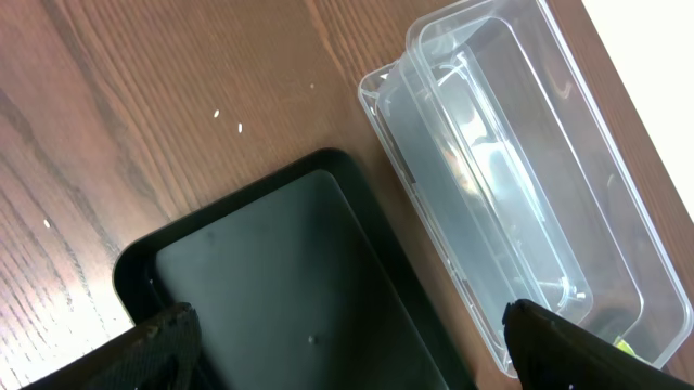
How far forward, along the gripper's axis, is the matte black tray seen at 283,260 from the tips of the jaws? I'd say 7 in.
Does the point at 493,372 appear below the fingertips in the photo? Yes.
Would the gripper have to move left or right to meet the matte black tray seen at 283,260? Easy: left.
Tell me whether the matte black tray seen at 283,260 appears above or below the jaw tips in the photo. In the photo, the matte black tray seen at 283,260 is above the jaw tips.
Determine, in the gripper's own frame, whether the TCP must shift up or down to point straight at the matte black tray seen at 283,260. Shift down.
